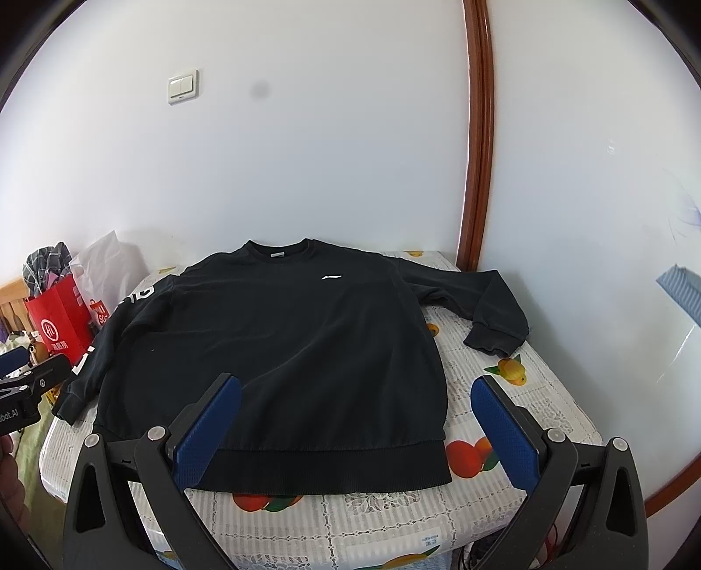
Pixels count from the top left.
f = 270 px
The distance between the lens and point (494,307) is 48 cm.
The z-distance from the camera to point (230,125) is 52 cm.
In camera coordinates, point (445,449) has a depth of 27 cm.
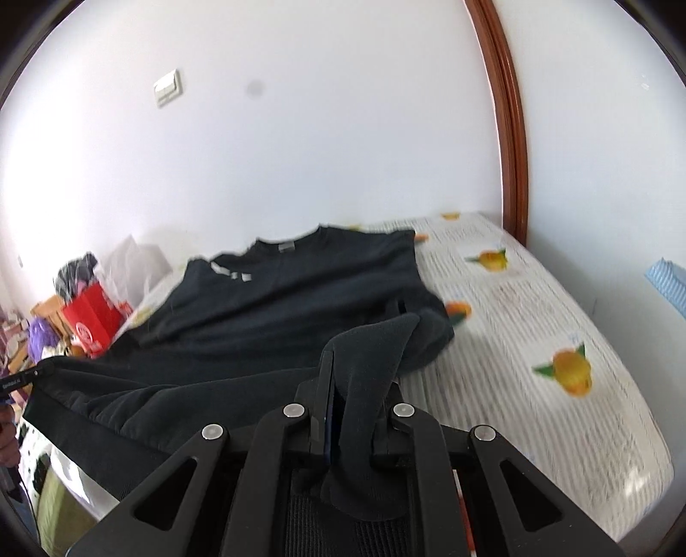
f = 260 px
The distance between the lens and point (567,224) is 38 cm.
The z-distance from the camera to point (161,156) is 52 cm.
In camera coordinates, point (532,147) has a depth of 42 cm.
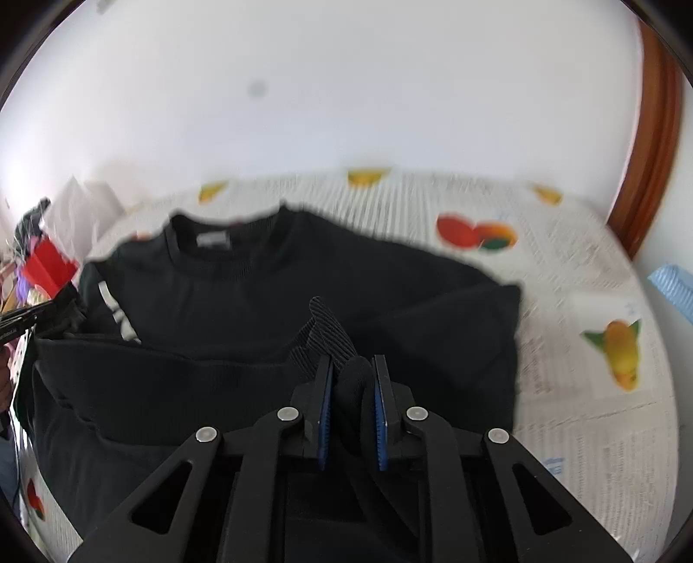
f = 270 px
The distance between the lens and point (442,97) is 24 cm.
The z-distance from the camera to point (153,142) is 31 cm.
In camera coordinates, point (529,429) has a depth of 12 cm.
